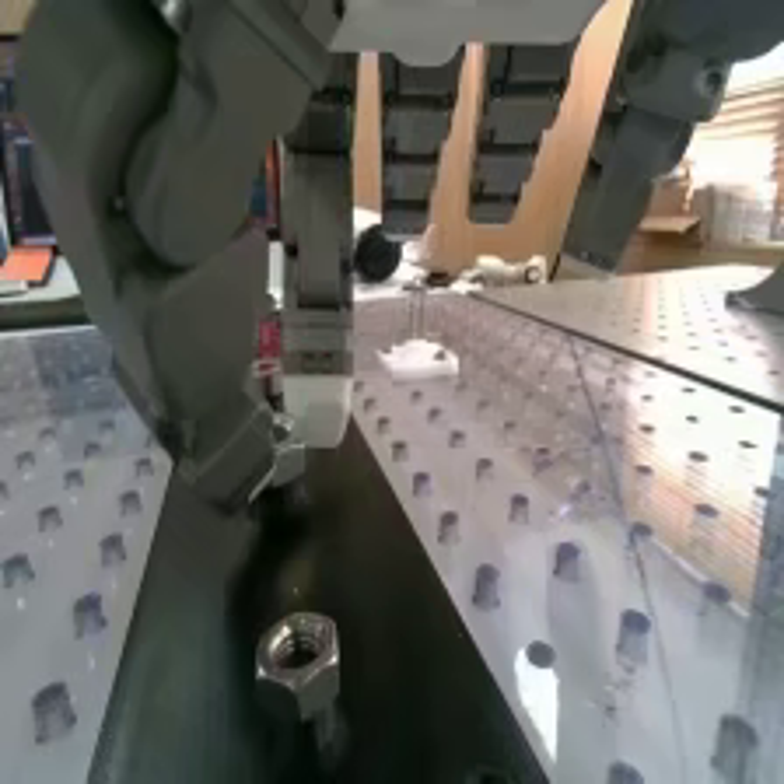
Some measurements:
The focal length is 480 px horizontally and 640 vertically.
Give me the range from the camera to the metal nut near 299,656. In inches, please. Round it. 3 in
